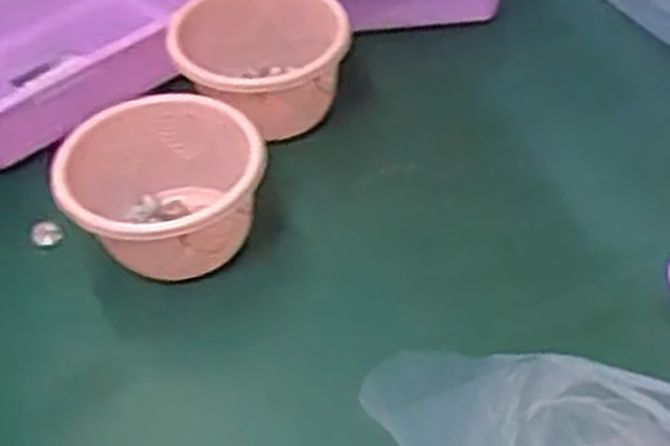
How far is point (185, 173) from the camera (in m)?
0.69
